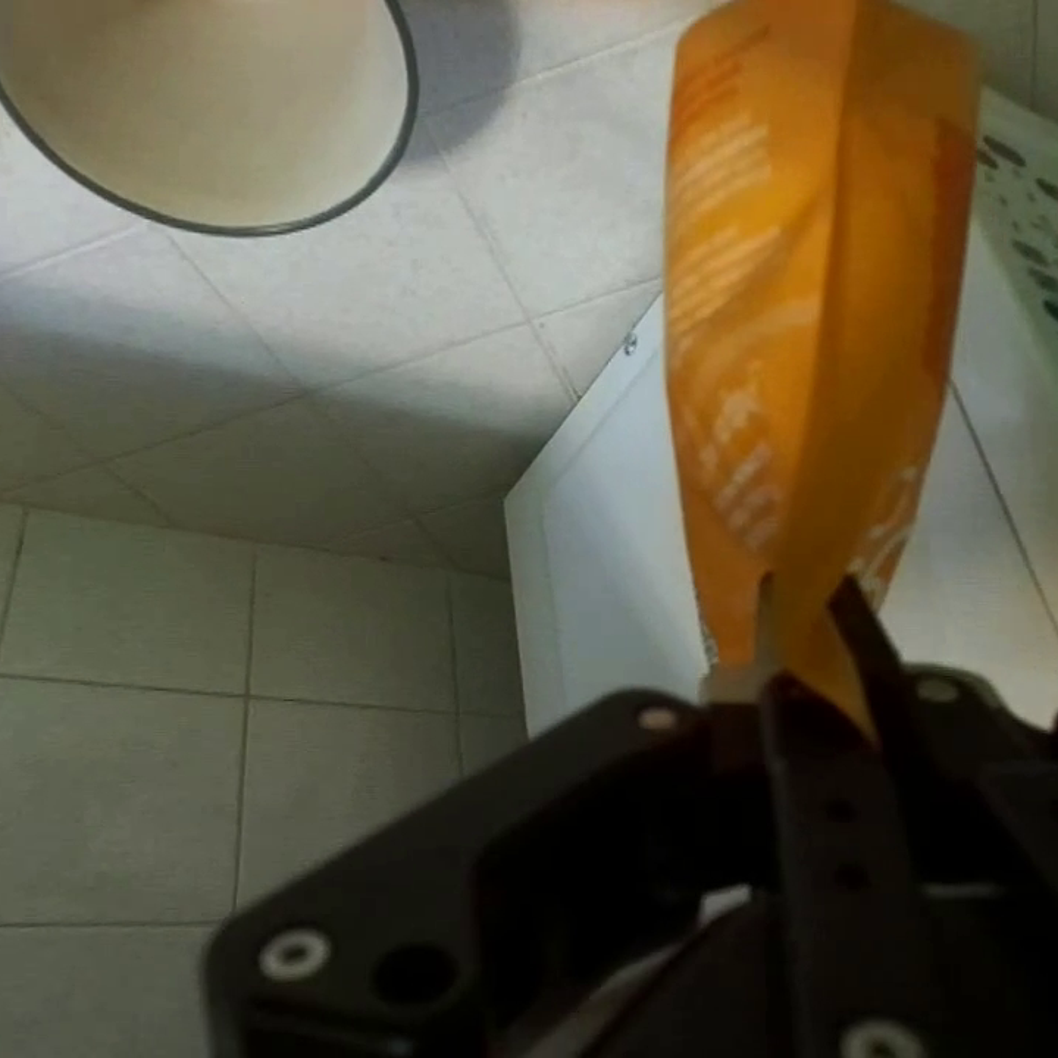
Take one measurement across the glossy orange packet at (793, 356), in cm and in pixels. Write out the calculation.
Actual size ≈ 3.9 cm
Endpoints: (665, 350), (950, 364)
Size in the image = √((950 − 665)² + (364 − 350)²) = 285 px
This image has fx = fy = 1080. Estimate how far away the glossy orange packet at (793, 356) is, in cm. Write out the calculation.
Depth = focal length × actual size / size in the image = 1080 × 3.9 / 285 = 14.8 cm
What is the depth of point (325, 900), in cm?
9.1
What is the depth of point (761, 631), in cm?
14.3
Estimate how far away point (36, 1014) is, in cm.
41.3
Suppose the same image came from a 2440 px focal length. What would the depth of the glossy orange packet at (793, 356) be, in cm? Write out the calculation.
Depth = focal length × actual size / size in the image = 2440 × 3.9 / 285 = 33.4 cm
